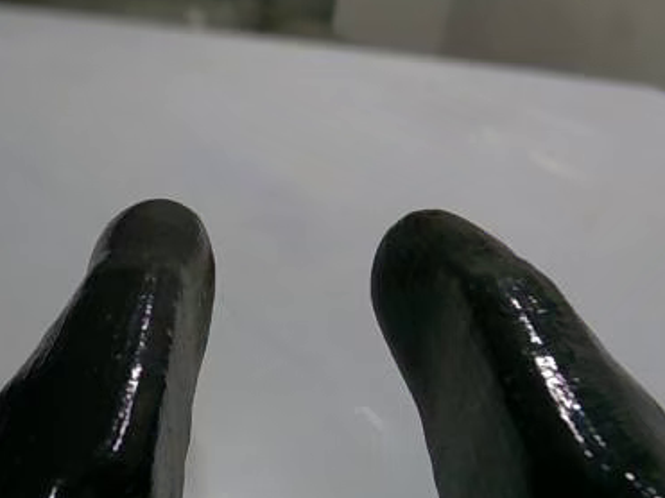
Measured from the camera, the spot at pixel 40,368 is 2.5in away.
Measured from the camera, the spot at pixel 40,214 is 13.4in away.
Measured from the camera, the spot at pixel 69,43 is 31.1in away.
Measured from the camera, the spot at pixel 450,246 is 3.5in away.
